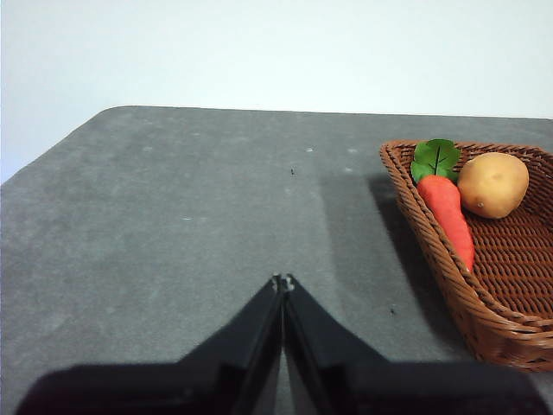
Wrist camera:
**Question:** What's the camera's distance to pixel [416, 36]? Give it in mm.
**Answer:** 698

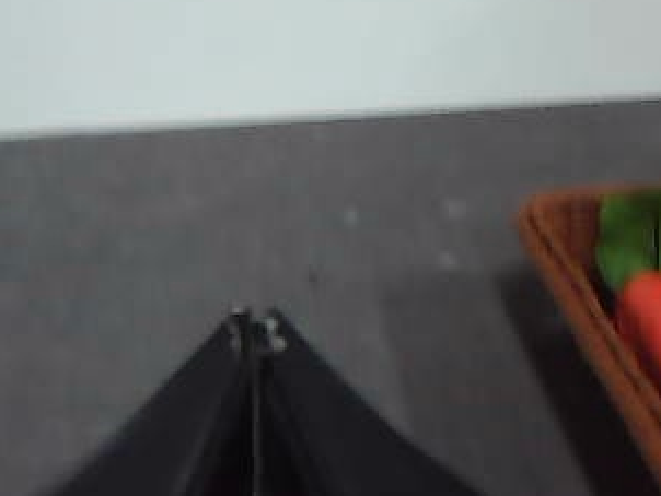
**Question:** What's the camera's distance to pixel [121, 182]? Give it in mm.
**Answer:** 694

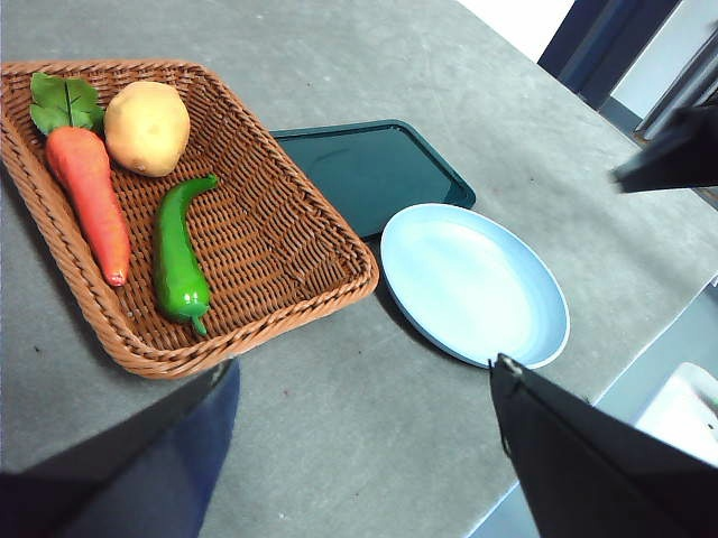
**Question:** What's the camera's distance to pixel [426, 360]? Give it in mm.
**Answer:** 433

